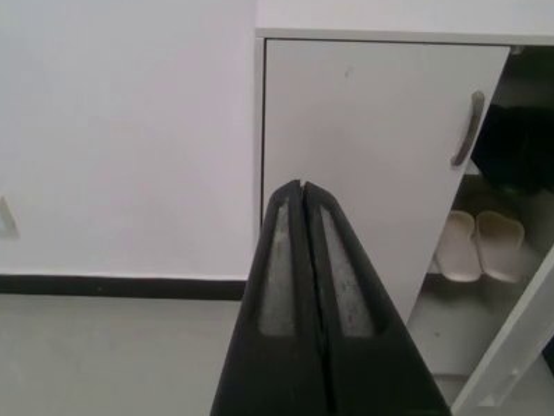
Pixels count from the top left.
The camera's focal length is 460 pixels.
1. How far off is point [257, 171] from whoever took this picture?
Estimated at 52.9 cm.
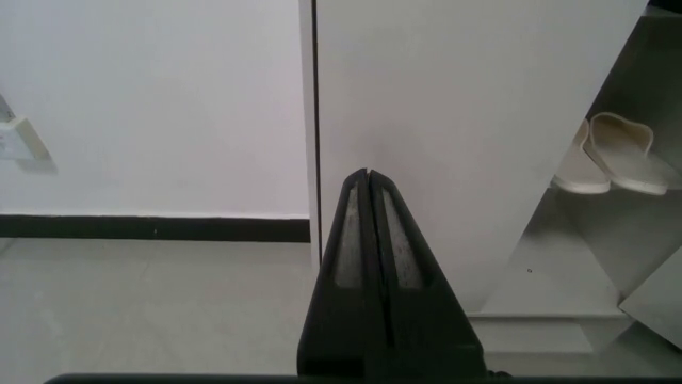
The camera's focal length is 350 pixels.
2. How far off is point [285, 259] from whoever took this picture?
Estimated at 76.7 cm.
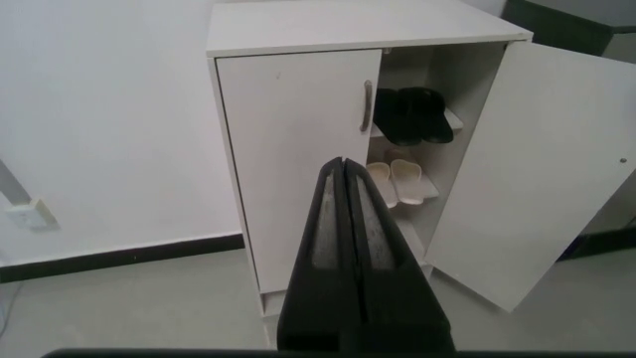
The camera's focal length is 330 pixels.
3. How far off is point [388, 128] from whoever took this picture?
Estimated at 65.4 cm.
